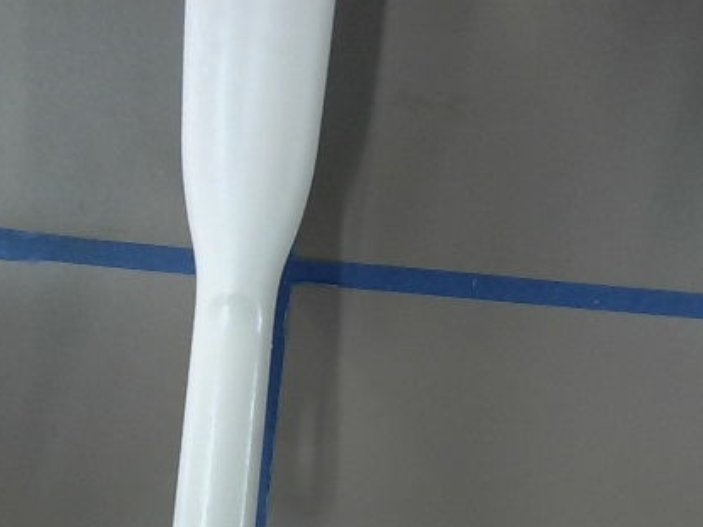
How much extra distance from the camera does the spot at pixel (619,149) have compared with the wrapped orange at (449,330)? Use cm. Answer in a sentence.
I don't see a wrapped orange.
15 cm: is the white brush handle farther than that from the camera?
yes
